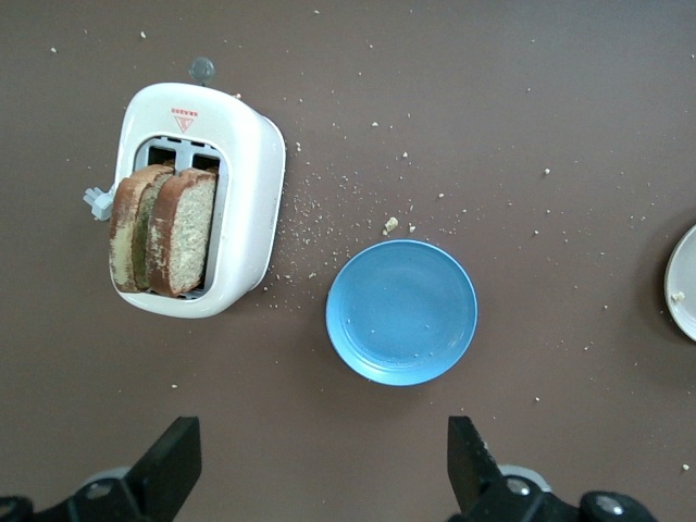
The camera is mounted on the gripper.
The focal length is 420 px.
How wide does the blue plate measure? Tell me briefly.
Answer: About 19.5 centimetres across.
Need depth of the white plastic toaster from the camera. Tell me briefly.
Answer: 37.6 centimetres, roughly.
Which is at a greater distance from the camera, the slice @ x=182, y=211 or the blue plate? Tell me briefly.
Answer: The blue plate, by depth.
